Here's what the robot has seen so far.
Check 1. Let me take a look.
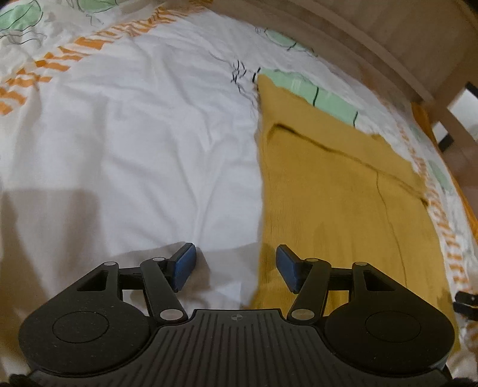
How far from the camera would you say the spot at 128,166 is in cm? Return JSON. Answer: {"estimate_cm": 15.4}
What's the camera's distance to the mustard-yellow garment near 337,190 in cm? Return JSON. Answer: {"estimate_cm": 22.9}
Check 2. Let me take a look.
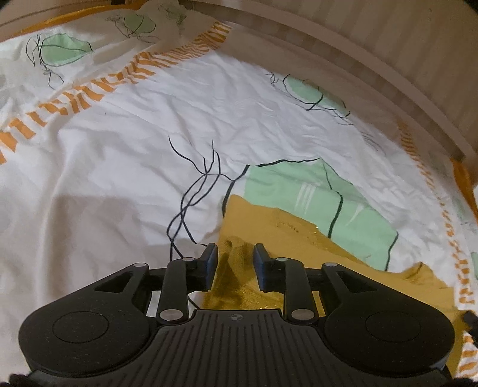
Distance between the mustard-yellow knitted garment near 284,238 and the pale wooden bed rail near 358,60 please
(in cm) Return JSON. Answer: {"estimate_cm": 88.0}
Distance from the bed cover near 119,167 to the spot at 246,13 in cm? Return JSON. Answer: {"estimate_cm": 92.3}
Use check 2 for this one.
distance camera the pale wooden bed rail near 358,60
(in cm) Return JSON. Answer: {"estimate_cm": 66.7}
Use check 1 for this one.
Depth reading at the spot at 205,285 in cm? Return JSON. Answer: {"estimate_cm": 12.7}
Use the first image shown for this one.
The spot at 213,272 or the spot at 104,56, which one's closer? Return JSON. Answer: {"estimate": "spot at 213,272"}
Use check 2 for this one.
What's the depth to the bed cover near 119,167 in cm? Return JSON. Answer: {"estimate_cm": 19.9}
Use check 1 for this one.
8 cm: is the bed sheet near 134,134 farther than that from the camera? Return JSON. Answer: {"estimate": true}
